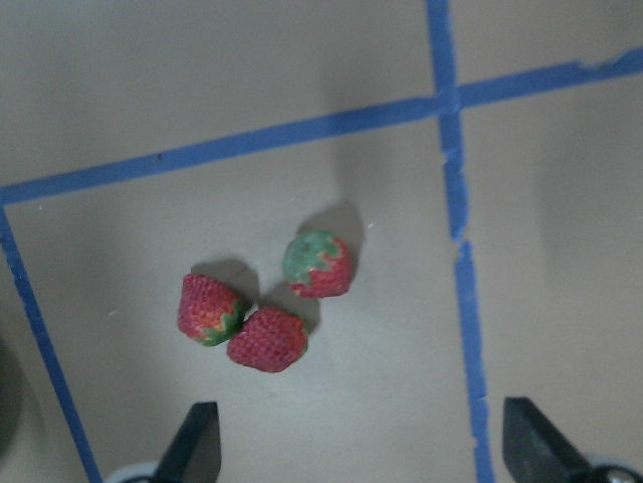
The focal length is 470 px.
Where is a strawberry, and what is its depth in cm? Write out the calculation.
Position in the image: (271, 341)
Edges: (241, 330), (304, 351)
Apparent span = √((304 - 241)² + (351 - 330)²) = 66 px
Real span ≈ 3.2 cm
Distance from the camera = focal length · real span / apparent span = 470 · 3.2 / 66 = 22.8 cm
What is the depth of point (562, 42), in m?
0.189
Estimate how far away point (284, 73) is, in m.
0.208
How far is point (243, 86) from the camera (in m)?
0.212
